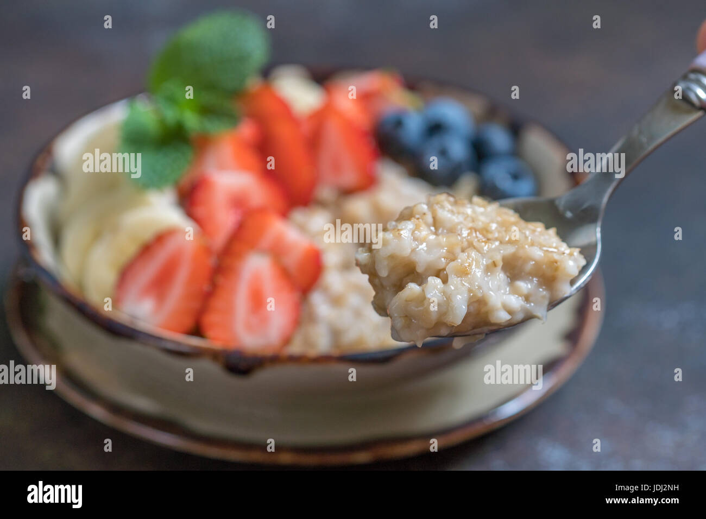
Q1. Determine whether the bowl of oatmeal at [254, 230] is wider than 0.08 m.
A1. Yep.

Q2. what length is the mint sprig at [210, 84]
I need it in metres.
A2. 0.062

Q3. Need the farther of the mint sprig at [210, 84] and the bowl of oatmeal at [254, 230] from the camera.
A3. mint sprig

